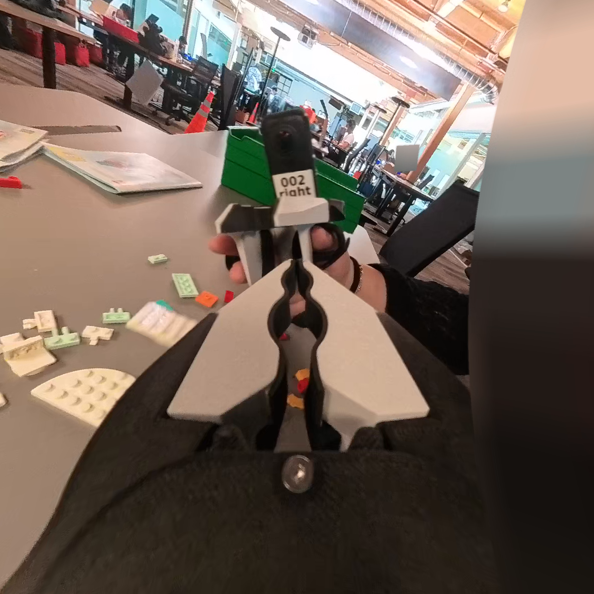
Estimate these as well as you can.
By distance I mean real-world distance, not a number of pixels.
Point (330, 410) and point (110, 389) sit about 15.4 cm from each other.
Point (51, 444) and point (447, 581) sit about 17.7 cm from each other.
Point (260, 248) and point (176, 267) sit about 12.9 cm from each other.
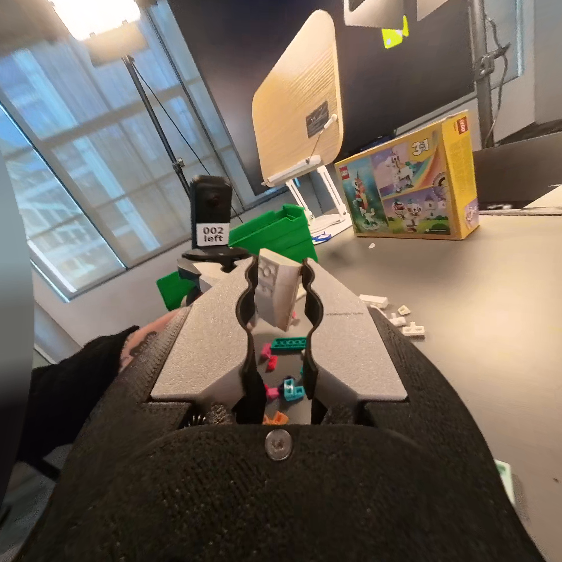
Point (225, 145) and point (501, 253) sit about 297.9 cm from each other.
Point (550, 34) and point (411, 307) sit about 548.0 cm from each other.
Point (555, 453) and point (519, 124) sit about 544.2 cm from each other.
